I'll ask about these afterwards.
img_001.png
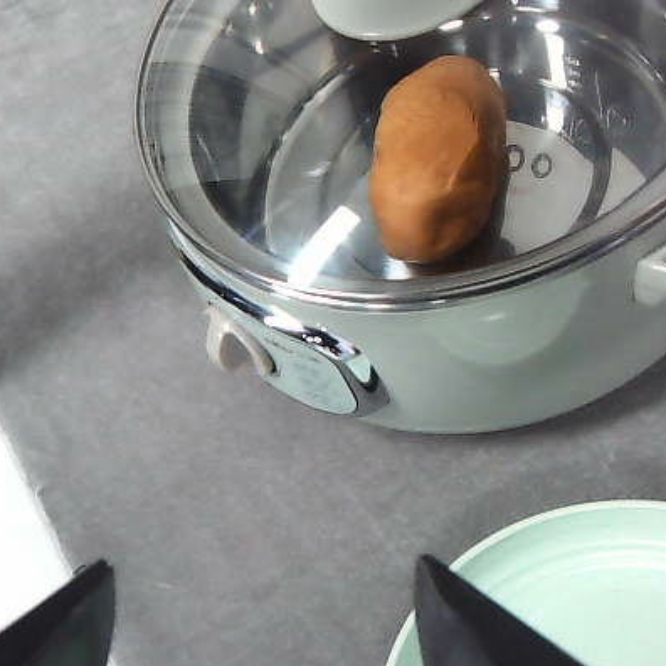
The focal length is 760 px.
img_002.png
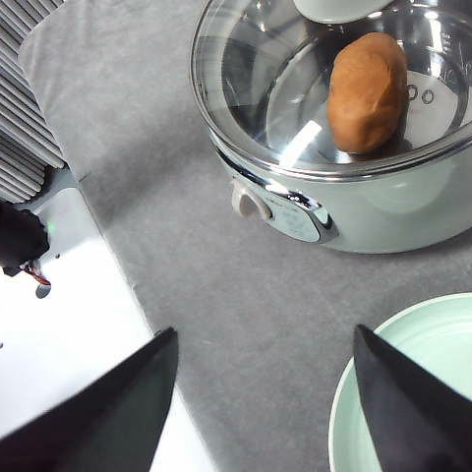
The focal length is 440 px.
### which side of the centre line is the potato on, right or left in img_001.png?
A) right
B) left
A

